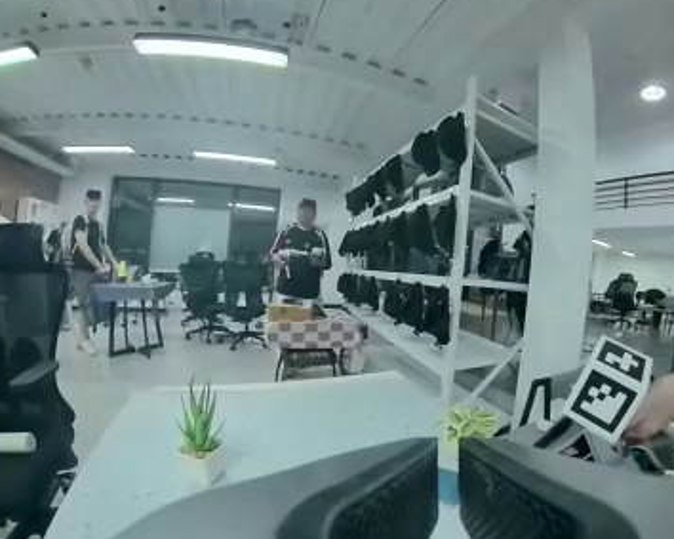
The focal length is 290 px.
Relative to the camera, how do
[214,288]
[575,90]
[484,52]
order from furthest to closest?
[214,288]
[484,52]
[575,90]

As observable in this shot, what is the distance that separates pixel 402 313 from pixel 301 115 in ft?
10.57

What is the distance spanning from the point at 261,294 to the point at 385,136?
104.55 inches

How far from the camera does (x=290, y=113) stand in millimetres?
3656

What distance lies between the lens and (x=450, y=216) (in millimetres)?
1206

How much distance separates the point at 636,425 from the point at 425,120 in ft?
12.42

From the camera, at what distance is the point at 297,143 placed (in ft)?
14.54

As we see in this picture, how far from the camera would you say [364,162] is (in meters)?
4.80

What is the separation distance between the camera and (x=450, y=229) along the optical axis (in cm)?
122.1

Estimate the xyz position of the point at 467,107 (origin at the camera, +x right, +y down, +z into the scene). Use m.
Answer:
(0.559, -0.788, 1.170)

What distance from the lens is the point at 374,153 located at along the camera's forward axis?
14.943 feet

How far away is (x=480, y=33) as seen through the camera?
1696mm

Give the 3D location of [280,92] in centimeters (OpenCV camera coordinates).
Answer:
(-74.4, -200.5, 320.2)

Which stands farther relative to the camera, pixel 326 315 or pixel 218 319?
pixel 218 319

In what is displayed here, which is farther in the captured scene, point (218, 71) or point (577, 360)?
point (218, 71)

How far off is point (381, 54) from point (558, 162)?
1.94 meters

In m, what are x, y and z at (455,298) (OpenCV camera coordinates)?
(0.510, 0.124, 1.170)

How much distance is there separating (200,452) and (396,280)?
148.8 centimetres

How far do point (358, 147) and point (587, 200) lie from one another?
381.0cm

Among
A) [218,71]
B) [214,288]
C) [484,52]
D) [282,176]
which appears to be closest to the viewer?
[484,52]

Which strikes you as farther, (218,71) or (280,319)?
(218,71)

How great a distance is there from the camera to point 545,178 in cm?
117.2

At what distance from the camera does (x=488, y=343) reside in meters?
1.57
